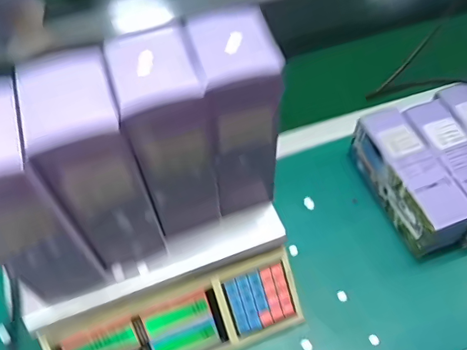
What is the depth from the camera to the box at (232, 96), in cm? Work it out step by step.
Opposite edges: (233, 7), (270, 200)
Actual span parallel to the image plane: about 19.6 cm
Span in pixels = sqrt((270 - 233)^2 + (200 - 7)^2) = 197 px
Focal length: about 430 px
Depth = focal length * actual span / span in pixels = 430 * 19.6 / 197 = 42.8 cm
